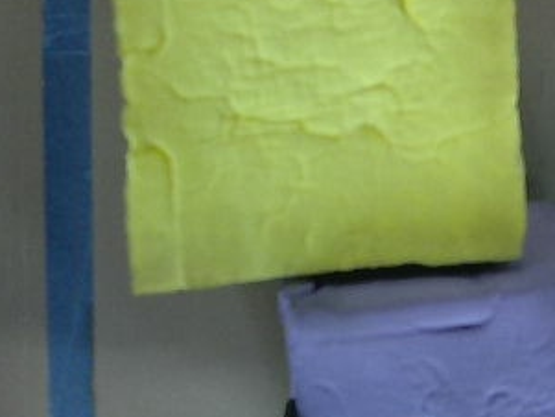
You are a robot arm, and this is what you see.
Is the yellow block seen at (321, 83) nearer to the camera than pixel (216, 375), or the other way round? yellow block seen at (321, 83)
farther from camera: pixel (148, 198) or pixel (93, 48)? pixel (93, 48)
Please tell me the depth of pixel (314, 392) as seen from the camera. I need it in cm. 13.8
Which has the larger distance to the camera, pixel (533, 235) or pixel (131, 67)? pixel (533, 235)
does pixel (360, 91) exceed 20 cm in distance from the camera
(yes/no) No
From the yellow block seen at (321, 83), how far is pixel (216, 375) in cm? 9.3
